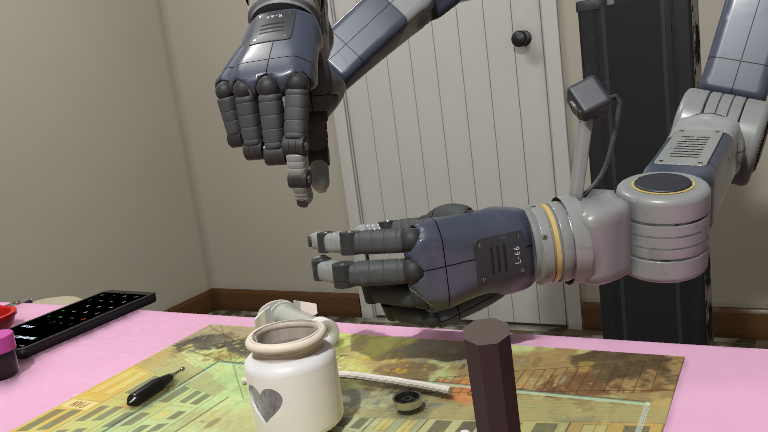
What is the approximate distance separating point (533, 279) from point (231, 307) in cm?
294.5

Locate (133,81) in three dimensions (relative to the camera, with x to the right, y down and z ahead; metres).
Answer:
(-1.027, -0.552, 3.011)

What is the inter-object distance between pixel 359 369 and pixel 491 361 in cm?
49.8

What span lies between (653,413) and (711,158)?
0.835 feet

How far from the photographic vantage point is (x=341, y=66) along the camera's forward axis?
94.1cm

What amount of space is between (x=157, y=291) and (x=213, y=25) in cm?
113.8

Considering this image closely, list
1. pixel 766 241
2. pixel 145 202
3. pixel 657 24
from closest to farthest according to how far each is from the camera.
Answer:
pixel 657 24 → pixel 766 241 → pixel 145 202

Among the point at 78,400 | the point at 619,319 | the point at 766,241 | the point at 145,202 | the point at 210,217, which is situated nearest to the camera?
the point at 78,400

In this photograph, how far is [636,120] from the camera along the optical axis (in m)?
1.110

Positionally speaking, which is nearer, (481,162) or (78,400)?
(78,400)

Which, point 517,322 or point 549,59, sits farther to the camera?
point 517,322

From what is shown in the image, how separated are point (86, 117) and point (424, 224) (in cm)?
261.3

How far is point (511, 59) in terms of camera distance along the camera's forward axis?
8.169ft

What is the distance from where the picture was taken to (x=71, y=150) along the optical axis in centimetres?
274.5

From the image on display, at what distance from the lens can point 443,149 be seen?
8.810 feet

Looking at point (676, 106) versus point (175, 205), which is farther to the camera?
point (175, 205)

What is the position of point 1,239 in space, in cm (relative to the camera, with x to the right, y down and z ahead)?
(-129.9, 8.0, 249.5)

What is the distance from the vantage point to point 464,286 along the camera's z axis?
1.661 feet

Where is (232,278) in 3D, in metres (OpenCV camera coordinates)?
(-0.685, 0.283, 3.320)

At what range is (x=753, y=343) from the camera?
2.288 meters

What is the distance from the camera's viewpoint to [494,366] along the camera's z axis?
6.3cm

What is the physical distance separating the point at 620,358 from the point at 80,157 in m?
2.642

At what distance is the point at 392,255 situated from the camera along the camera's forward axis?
9.496 feet
